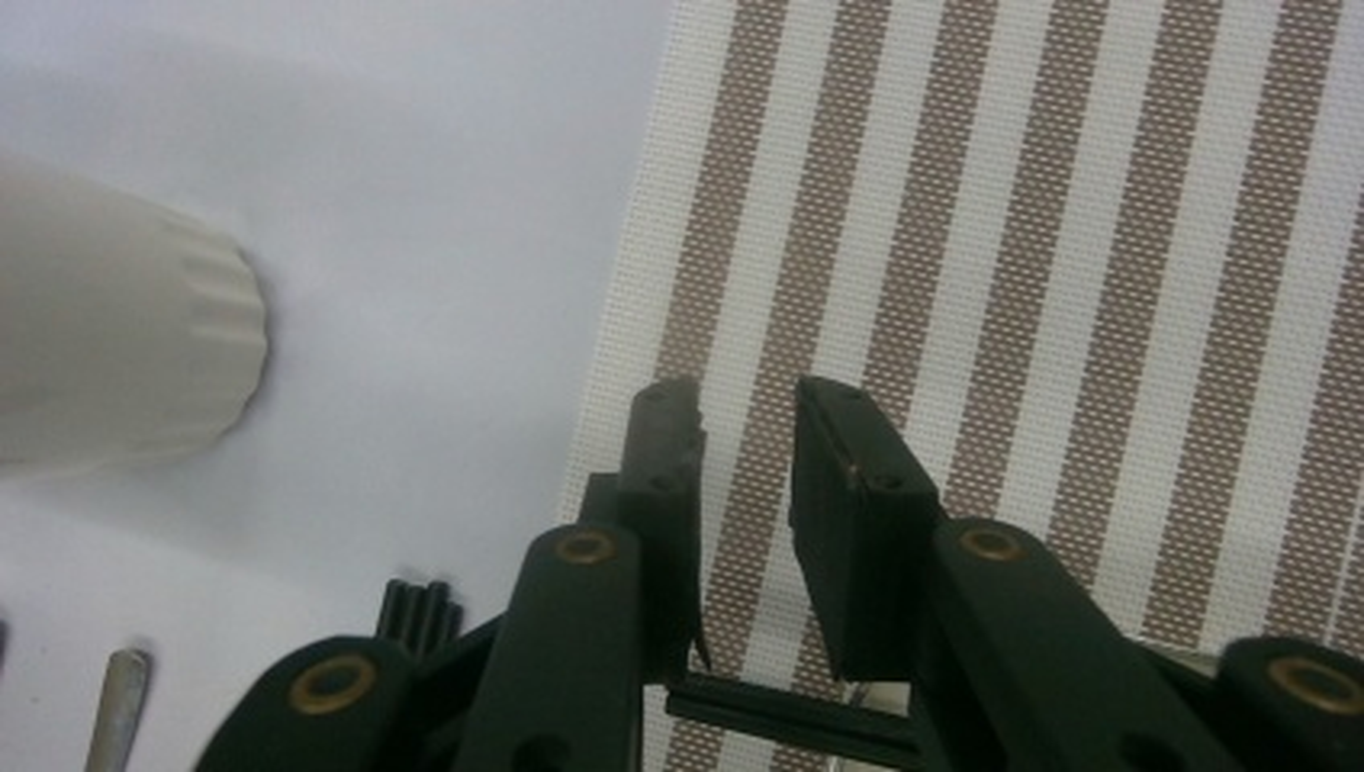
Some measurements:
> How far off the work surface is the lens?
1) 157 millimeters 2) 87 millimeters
1) 157 millimeters
